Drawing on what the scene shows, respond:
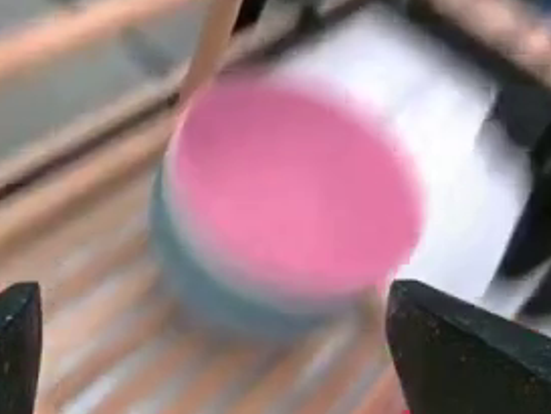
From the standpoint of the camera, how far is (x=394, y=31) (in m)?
0.752

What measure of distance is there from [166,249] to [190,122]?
75 millimetres

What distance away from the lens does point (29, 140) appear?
63.33 inches

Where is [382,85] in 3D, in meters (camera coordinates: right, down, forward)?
(0.103, -0.121, 0.682)

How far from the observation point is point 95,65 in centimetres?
187.0

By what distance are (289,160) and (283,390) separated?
0.149 meters

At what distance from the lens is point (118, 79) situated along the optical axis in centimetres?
186.6

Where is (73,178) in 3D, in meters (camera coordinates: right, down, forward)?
(-0.139, -0.019, 0.433)

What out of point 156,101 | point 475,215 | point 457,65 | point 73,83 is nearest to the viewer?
point 156,101

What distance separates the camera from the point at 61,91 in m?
1.757

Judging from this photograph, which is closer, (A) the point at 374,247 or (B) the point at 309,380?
(A) the point at 374,247

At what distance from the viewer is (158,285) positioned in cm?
44.0

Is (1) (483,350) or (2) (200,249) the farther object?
(2) (200,249)

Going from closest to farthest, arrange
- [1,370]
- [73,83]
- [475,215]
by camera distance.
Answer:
[1,370] < [475,215] < [73,83]

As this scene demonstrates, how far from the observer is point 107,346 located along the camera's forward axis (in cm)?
39.9

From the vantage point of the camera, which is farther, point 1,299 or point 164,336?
point 164,336

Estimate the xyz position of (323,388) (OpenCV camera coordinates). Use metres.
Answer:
(0.030, 0.120, 0.444)

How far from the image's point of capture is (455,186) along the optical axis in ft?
2.043

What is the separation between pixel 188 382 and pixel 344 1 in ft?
1.572

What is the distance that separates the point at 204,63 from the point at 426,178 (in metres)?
0.255

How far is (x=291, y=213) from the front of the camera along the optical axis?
388mm

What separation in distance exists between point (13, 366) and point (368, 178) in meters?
0.351
